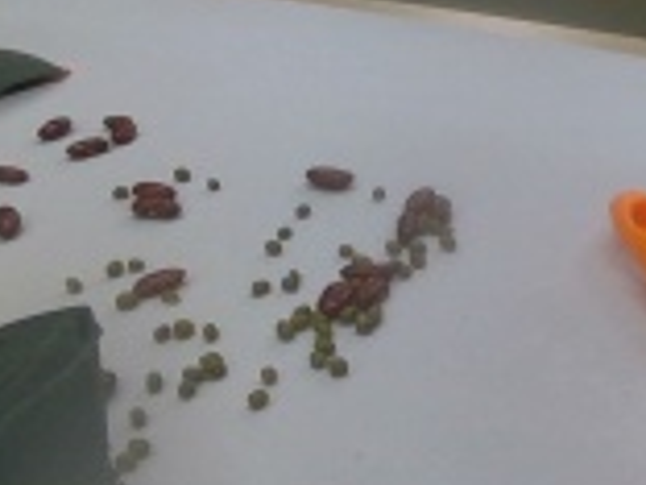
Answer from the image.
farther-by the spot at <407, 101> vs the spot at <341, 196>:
8.0 centimetres
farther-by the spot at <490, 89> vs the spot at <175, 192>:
8.1 centimetres
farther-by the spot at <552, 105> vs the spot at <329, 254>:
10.7 centimetres
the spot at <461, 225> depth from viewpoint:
29.2 centimetres
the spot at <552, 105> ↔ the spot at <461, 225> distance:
12.1 centimetres
